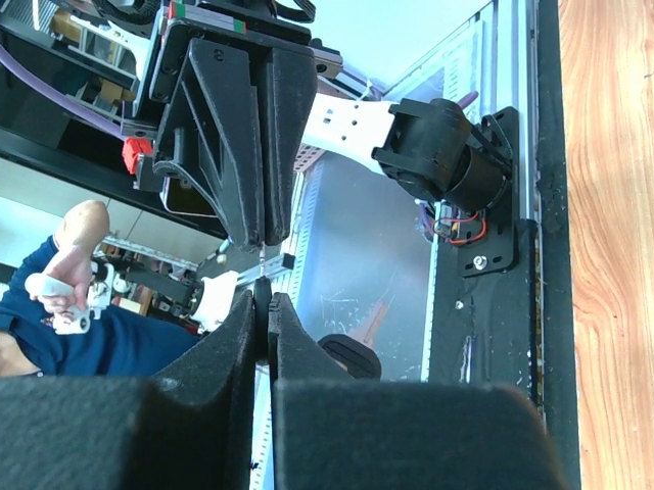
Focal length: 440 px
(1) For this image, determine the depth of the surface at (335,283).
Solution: 72.9 centimetres
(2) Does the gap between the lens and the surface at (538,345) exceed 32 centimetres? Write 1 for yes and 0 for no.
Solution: 1
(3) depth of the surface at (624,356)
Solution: 34.6 centimetres
